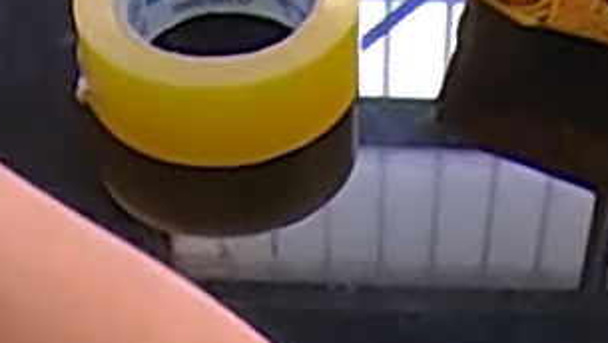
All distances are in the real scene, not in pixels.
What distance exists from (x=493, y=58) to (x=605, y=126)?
0.194 feet

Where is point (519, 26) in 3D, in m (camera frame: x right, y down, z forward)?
(0.087, -0.058, 0.542)

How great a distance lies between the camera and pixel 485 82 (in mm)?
570

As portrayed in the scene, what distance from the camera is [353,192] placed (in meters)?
0.601

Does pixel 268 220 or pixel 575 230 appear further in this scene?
pixel 575 230

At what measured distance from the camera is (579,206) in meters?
0.599

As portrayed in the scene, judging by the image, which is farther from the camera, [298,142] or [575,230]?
[575,230]

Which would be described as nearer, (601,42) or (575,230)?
(601,42)

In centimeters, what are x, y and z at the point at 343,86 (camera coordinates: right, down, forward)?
(1.5, -3.2, 51.9)

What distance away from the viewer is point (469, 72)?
57.3cm

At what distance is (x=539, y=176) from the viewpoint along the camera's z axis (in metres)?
0.590

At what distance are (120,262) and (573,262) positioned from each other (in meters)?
0.443

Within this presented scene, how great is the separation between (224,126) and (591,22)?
151 mm

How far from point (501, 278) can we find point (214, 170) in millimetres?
166

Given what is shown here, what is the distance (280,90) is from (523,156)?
0.438ft

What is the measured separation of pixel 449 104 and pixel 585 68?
0.064 metres

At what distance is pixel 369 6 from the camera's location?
9.182ft

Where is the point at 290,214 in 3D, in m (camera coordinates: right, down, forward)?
(-0.005, 0.017, 0.545)

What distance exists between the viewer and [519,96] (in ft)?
1.860

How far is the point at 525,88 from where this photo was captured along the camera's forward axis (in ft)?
1.852

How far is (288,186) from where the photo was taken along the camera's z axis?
538 millimetres
